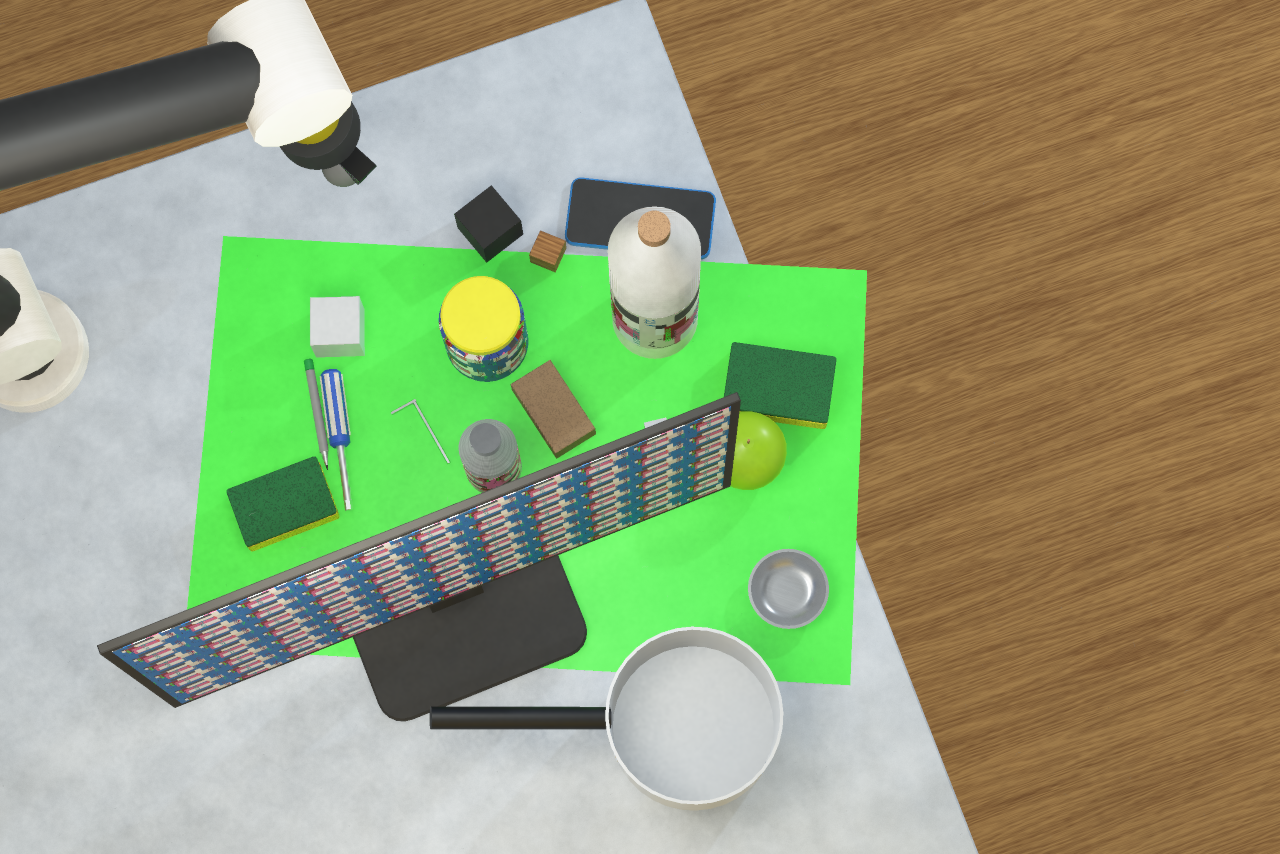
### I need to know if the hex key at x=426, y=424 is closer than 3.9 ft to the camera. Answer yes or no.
no

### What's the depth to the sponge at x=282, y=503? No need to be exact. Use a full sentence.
Looking through the camera, the sponge at x=282, y=503 is about 9 ft away.

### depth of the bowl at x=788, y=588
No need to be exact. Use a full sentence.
From the lens, the bowl at x=788, y=588 is about 9 ft away.

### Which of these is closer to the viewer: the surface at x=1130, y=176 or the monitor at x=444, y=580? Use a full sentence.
Of the surface at x=1130, y=176 and the monitor at x=444, y=580, the shallower in depth is the monitor at x=444, y=580.

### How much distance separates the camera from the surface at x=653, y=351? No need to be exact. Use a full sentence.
The photo places the surface at x=653, y=351 at a depth of 9 ft.

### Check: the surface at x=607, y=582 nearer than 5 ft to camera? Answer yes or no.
no

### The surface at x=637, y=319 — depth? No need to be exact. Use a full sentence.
The surface at x=637, y=319 is at a depth of 9 ft.

